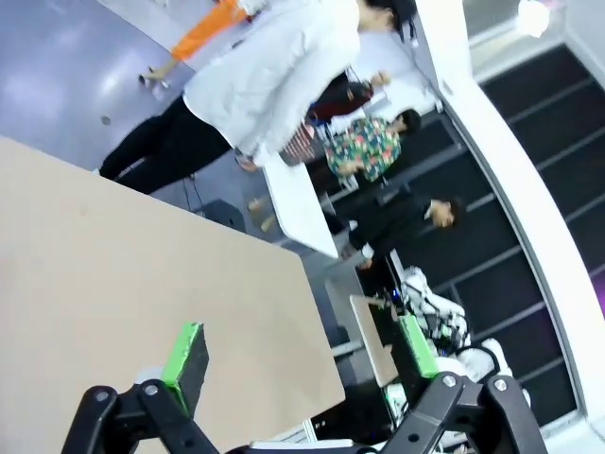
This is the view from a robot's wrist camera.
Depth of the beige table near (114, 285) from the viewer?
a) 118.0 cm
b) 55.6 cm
b
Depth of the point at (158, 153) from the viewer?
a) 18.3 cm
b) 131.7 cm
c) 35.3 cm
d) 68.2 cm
b
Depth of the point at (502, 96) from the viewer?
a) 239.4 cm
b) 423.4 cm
b
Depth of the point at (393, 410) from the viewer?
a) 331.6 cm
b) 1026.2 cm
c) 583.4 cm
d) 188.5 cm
d
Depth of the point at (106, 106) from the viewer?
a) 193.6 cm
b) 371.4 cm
a
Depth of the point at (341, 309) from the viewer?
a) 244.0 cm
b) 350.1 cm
b
